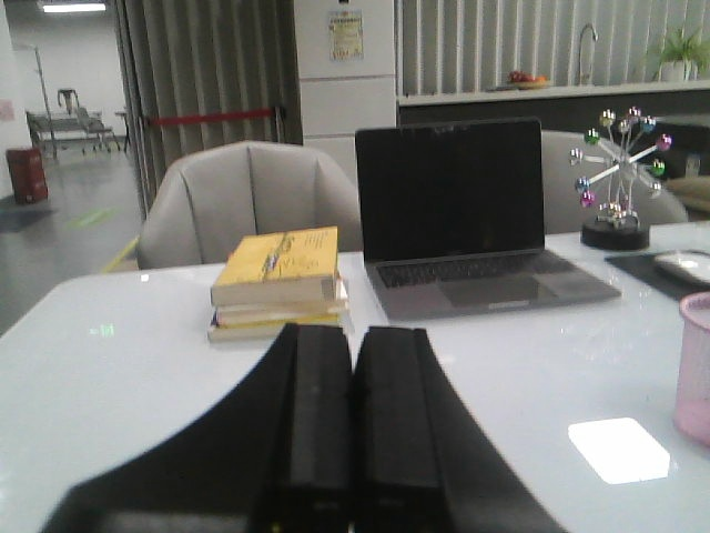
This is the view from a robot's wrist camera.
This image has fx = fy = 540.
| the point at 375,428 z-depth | 80 millimetres |
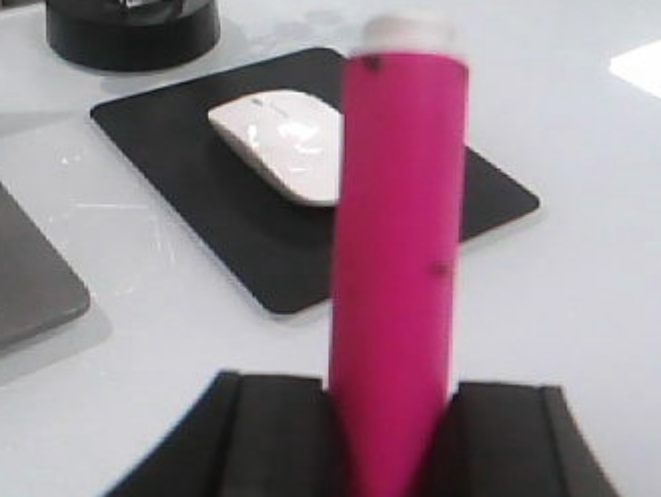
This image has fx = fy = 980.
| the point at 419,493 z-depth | 111 millimetres |
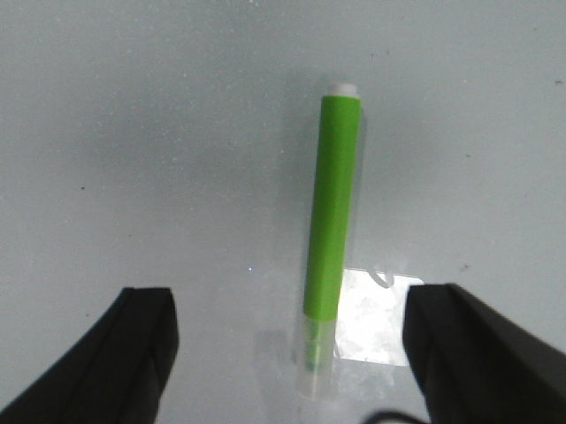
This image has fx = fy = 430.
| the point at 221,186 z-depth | 191 millimetres |
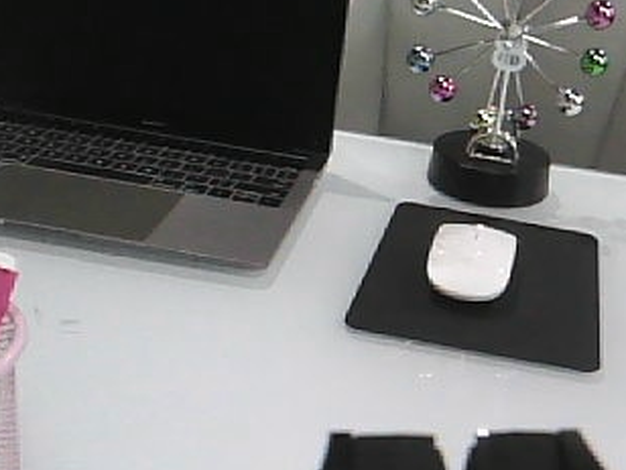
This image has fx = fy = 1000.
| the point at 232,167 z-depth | 811 millimetres |
